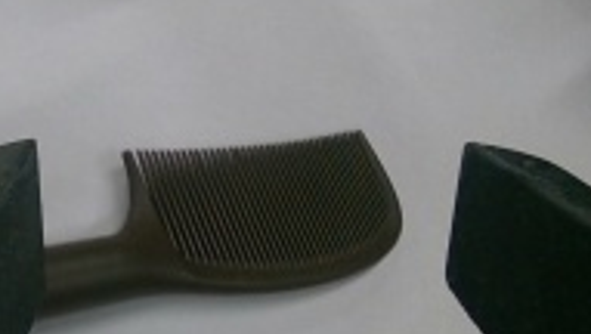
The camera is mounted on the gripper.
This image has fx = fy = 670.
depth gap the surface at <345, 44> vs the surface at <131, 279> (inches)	5
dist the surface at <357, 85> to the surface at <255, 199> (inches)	3
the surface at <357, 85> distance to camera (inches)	11
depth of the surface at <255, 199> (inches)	9
